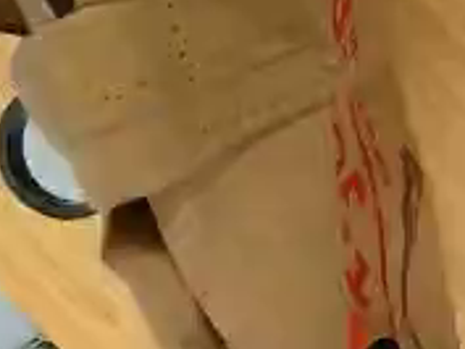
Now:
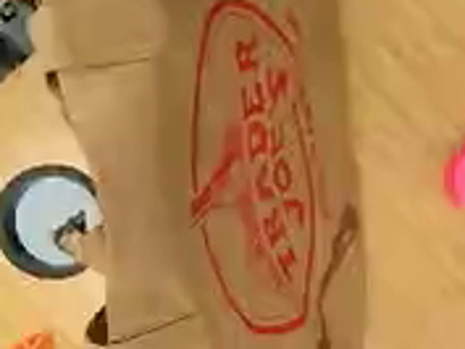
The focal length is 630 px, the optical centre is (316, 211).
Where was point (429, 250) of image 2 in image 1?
out of view
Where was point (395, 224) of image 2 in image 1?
out of view
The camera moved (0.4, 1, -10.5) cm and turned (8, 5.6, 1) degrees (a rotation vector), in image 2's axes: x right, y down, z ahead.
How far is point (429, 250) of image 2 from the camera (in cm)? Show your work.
In image 1: out of view, so can't triangulate
Estimated depth ≈ 53.4 cm
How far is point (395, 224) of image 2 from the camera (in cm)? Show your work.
In image 1: out of view, so can't triangulate
Estimated depth ≈ 53.1 cm
